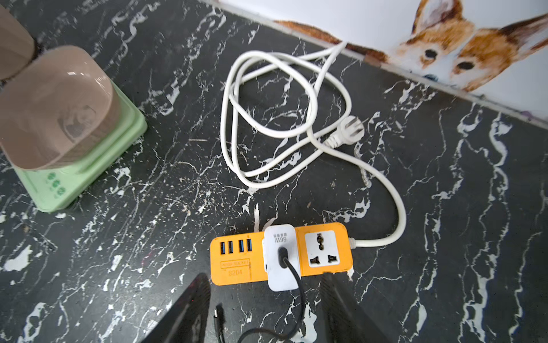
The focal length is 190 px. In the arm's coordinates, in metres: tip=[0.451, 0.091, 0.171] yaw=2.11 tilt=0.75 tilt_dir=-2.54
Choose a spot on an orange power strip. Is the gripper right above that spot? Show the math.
Orange power strip: pixel (237, 272)
Spot straight below the gripper: (272, 262)
Gap right in the image ≈ -0.040 m
Gap up in the image ≈ -0.017 m
Image right, in the arm's axes = (cos(yaw), sin(yaw)) = (cos(2.11), sin(2.11)) = (-0.513, 0.858)
Image up, in the arm's axes = (-sin(yaw), cos(yaw)) = (-0.858, -0.513)
Move = gap right × image right + gap up × image up = -0.040 × (-0.513, 0.858) + (-0.017) × (-0.858, -0.513) = (0.035, -0.026) m
Target = tip + move = (0.451, 0.091) + (0.035, -0.026) = (0.486, 0.065) m
Distance to move = √(0.035² + (-0.026)²) = 0.044 m
Lined up (within 0.02 m)? 0.044 ≥ 0.02, so no
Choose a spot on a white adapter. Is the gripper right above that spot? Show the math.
White adapter: pixel (280, 237)
Spot straight below the gripper: (272, 262)
Gap right in the image ≈ 0.008 m
Gap up in the image ≈ 0.019 m
Image right, in the arm's axes = (cos(yaw), sin(yaw)) = (cos(2.11), sin(2.11)) = (-0.513, 0.858)
Image up, in the arm's axes = (-sin(yaw), cos(yaw)) = (-0.858, -0.513)
Move = gap right × image right + gap up × image up = 0.008 × (-0.513, 0.858) + 0.019 × (-0.858, -0.513) = (-0.020, -0.003) m
Target = tip + move = (0.451, 0.091) + (-0.020, -0.003) = (0.431, 0.088) m
Distance to move = √((-0.020)² + (-0.003)²) = 0.02022 m
Lined up (within 0.02 m)? 0.02022 ≥ 0.02, so no
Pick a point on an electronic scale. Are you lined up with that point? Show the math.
Electronic scale: pixel (89, 166)
Spot straight below the gripper: (272, 262)
Gap right in the image ≈ -0.257 m
Gap up in the image ≈ 0.105 m
Image right, in the arm's axes = (cos(yaw), sin(yaw)) = (cos(2.11), sin(2.11)) = (-0.513, 0.858)
Image up, in the arm's axes = (-sin(yaw), cos(yaw)) = (-0.858, -0.513)
Move = gap right × image right + gap up × image up = -0.257 × (-0.513, 0.858) + 0.105 × (-0.858, -0.513) = (0.042, -0.274) m
Target = tip + move = (0.451, 0.091) + (0.042, -0.274) = (0.493, -0.183) m
Distance to move = √(0.042² + (-0.274)²) = 0.277 m
Lined up (within 0.02 m)? 0.277 ≥ 0.02, so no
